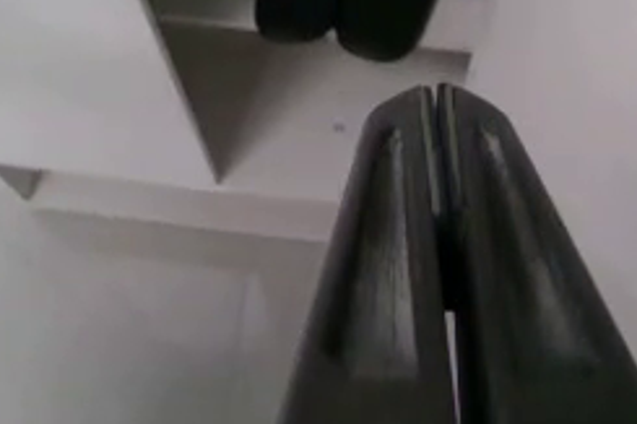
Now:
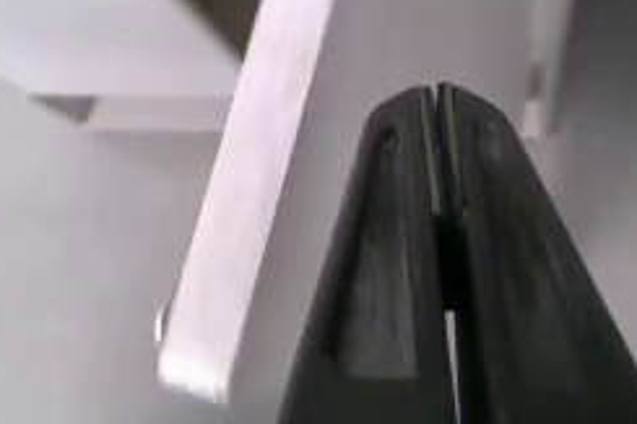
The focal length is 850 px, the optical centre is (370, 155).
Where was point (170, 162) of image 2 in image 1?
[106, 249]
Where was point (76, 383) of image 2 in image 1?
out of view
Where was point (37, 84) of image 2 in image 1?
out of view
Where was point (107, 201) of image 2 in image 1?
[40, 278]
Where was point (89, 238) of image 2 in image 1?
[16, 311]
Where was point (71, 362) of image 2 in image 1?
out of view
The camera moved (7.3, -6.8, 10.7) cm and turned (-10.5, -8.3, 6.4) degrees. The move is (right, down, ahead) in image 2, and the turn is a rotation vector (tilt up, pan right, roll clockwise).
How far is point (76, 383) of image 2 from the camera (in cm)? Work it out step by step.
Match in image 1: out of view, so can't triangulate
Estimated depth ~ 103.7 cm
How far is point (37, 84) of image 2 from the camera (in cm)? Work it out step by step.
Match in image 1: out of view, so can't triangulate
Estimated depth ~ 93.0 cm
